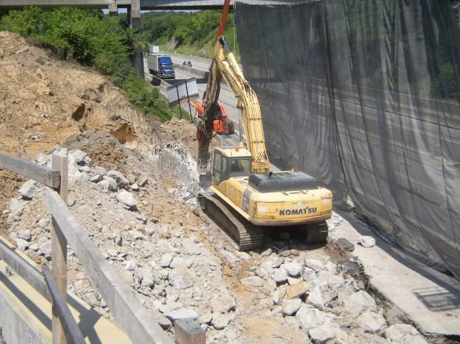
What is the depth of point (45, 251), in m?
8.62
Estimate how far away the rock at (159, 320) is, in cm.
762.5
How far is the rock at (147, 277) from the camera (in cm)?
896.9
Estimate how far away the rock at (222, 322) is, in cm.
857.0
